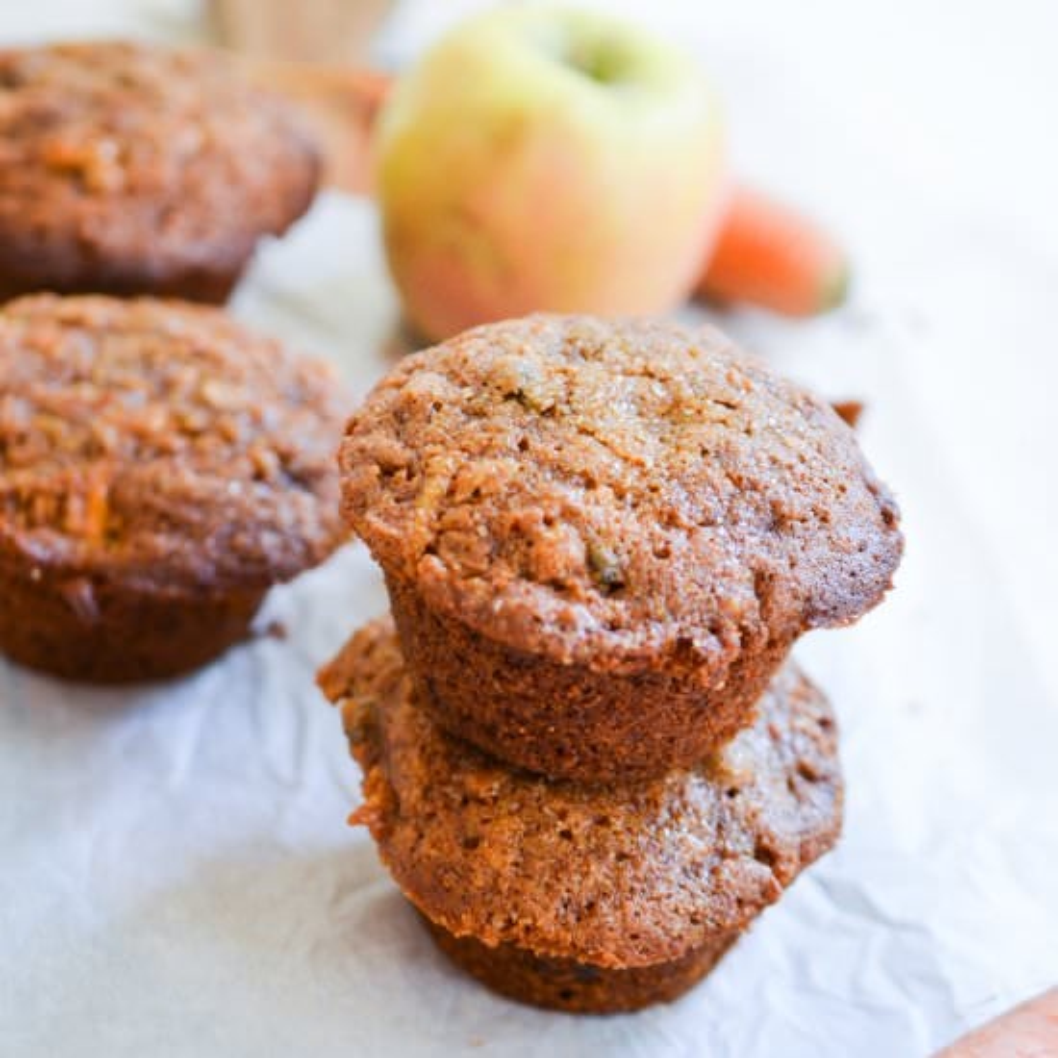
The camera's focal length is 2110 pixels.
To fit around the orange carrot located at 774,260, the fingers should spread 2.3 cm.
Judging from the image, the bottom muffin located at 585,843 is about 6.6 cm long.
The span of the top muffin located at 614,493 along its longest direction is 7.5 cm.
